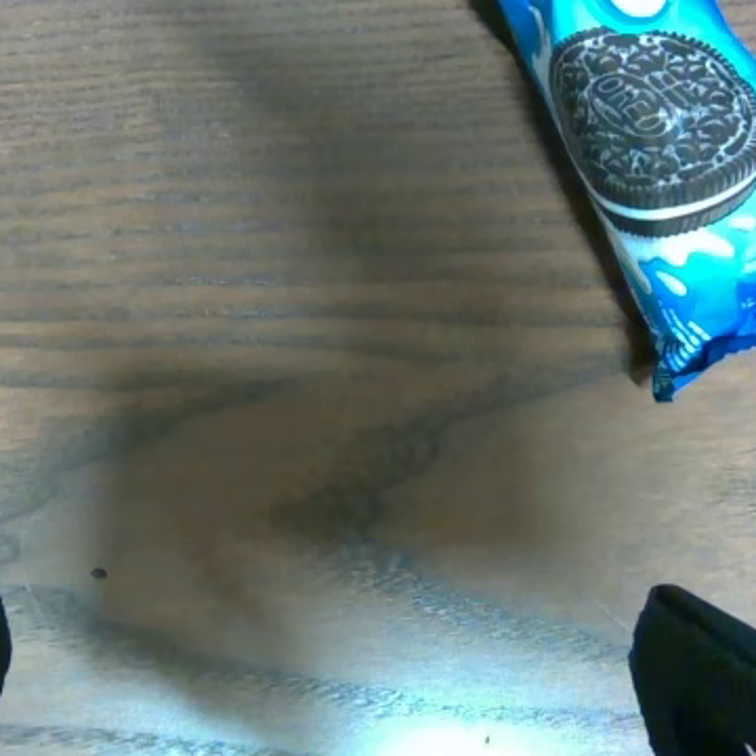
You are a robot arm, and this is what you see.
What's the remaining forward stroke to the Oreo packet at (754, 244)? 5.5 centimeters.
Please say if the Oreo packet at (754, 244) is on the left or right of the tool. Right.
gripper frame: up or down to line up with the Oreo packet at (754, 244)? Up.
